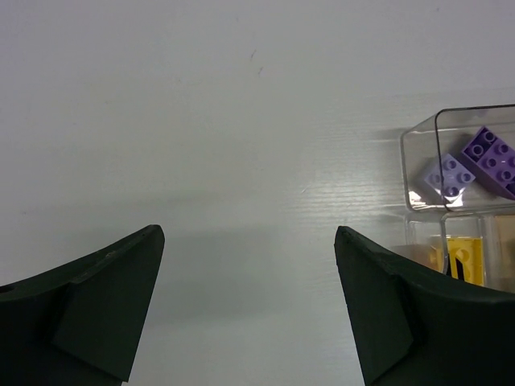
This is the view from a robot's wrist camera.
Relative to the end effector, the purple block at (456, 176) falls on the right.
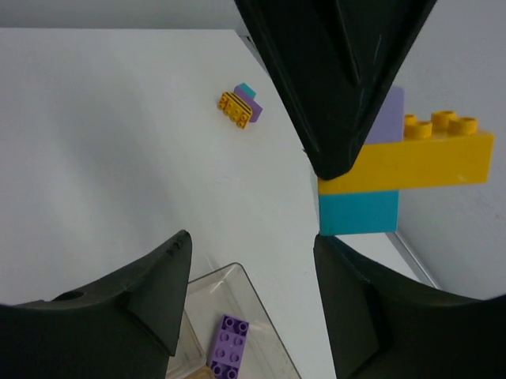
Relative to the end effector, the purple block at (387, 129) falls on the right.
